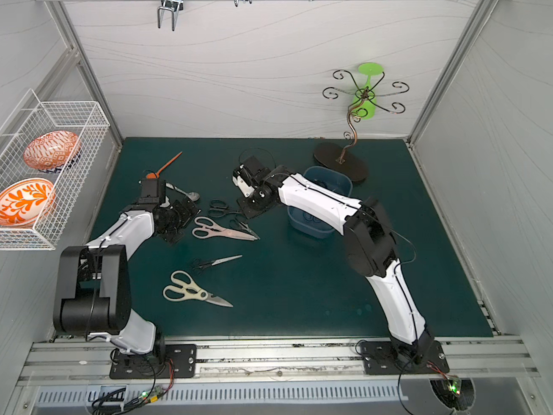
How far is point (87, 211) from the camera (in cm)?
104.0
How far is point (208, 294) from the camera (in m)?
0.850
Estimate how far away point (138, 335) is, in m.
0.590
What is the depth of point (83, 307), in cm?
45.1
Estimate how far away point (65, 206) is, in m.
0.635
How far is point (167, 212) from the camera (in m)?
0.797
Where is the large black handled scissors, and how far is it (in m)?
(221, 209), 1.029 m
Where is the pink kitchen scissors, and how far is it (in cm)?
(205, 228), 98.4 cm
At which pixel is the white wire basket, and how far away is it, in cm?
(24, 191), 64.8 cm
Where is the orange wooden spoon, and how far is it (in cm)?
(170, 161), 116.2 cm
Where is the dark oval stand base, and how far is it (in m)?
(353, 166), 1.128 m
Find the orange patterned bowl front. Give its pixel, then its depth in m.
(23, 202), 0.646 m
